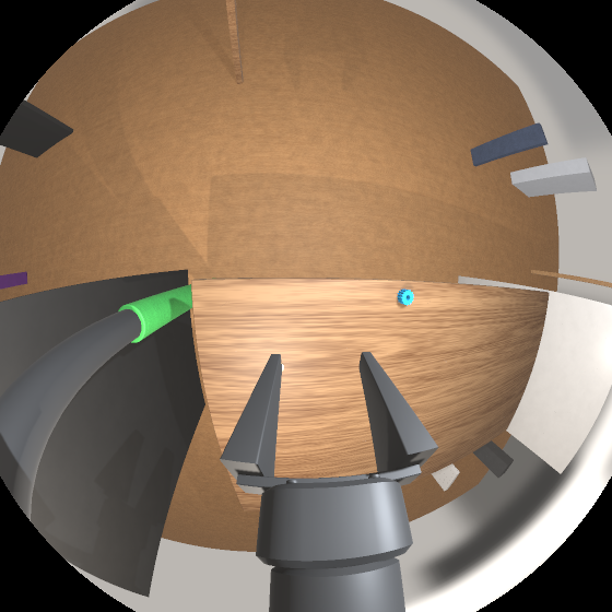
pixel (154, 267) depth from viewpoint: 108.1 cm
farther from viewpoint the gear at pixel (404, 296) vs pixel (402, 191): Pixel (402, 191)
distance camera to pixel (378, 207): 121.9 cm
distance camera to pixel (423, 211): 126.9 cm
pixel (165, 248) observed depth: 107.3 cm
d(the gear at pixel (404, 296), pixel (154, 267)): 131.3 cm
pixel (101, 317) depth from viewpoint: 41.5 cm
